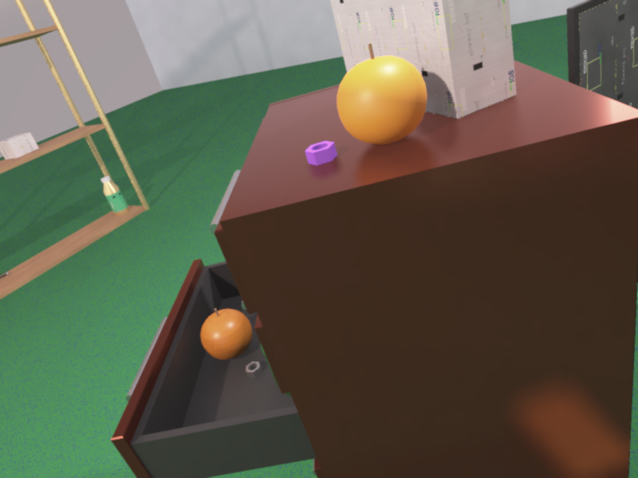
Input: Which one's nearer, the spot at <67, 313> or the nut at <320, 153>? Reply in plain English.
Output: The nut at <320, 153>, I think.
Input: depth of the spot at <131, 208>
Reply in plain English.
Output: That's 178.2 cm.
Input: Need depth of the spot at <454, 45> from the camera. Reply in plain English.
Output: 33.1 cm or so.
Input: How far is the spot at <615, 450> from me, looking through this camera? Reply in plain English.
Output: Its depth is about 40.2 cm.
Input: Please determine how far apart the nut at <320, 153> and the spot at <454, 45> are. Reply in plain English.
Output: About 11.7 cm, straight-line.
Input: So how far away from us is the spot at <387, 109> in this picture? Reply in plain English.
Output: The spot at <387, 109> sits about 31.3 cm away.
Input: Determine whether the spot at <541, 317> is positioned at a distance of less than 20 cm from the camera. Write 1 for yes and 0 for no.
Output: 0
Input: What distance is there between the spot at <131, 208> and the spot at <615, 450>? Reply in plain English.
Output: Approximately 169.7 cm.
